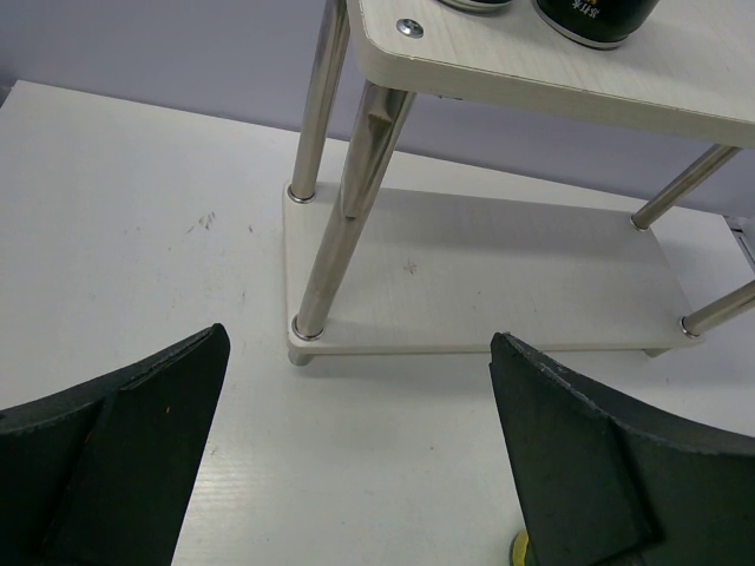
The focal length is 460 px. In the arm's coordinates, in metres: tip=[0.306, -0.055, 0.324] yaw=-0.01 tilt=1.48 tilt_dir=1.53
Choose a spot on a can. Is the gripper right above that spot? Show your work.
Can: at (598, 24)
Spot straight below the gripper: (270, 497)
Gap right in the picture ~ 0.098 m
Gap up in the picture ~ 0.156 m
Picture right, in the arm's axes = (cos(yaw), sin(yaw)) = (cos(-0.01), sin(-0.01)) = (1.000, -0.010)
Picture up, in the arm's axes = (-sin(yaw), cos(yaw)) = (0.010, 1.000)
Move = gap right * picture right + gap up * picture up = 0.098 * (1.000, -0.010) + 0.156 * (0.010, 1.000) = (0.100, 0.155) m
Target = tip + move = (0.306, -0.055) + (0.100, 0.155) = (0.406, 0.100) m
Distance to move = sqrt(0.100**2 + 0.155**2) = 0.184 m
Lined up (within 0.02 m)? 0.184 >= 0.02, so no
